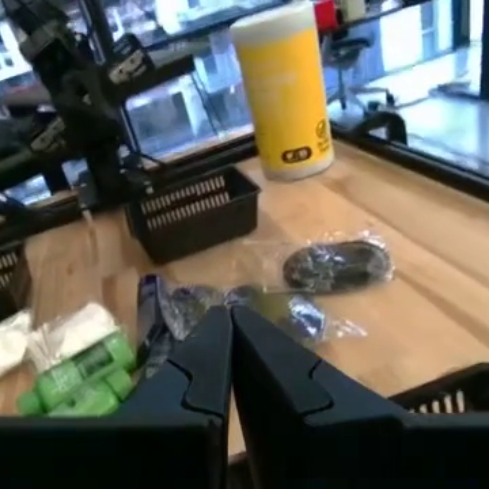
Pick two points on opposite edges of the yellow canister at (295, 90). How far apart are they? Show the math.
True span ≈ 9.7 cm
Edges: (249, 101), (322, 84)
Span in the image = √((322 - 249)² + (101 - 84)²) = 75 px
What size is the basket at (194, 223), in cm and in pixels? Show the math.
True span ≈ 14.8 cm
Edges: (135, 236), (259, 192)
Span in the image = √((259 - 135)² + (236 - 192)²) = 132 px
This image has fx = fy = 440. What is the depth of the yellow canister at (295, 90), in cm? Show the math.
Depth = focal length × true span / span in the image = 440 × 9.7 / 75 = 56.9 cm
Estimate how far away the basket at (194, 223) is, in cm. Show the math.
Depth = focal length × true span / span in the image = 440 × 14.8 / 132 = 49.3 cm
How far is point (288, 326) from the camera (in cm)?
34.0
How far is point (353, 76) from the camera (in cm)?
397.2
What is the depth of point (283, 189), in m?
0.610
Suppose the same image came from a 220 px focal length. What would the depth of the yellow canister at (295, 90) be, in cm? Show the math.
Depth = focal length × true span / span in the image = 220 × 9.7 / 75 = 28.5 cm
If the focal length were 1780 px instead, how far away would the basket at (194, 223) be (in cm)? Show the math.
Depth = focal length × true span / span in the image = 1780 × 14.8 / 132 = 199.6 cm
